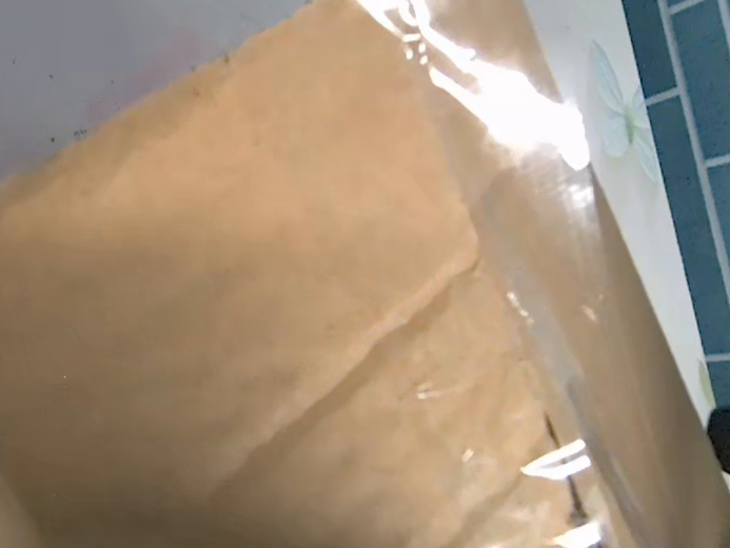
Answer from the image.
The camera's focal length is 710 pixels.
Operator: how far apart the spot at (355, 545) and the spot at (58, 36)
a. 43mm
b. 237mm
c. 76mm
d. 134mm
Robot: b
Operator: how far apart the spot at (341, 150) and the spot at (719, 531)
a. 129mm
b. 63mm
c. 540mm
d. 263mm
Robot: a
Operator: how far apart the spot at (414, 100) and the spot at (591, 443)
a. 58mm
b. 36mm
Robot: a
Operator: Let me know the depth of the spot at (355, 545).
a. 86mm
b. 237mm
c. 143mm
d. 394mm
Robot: a
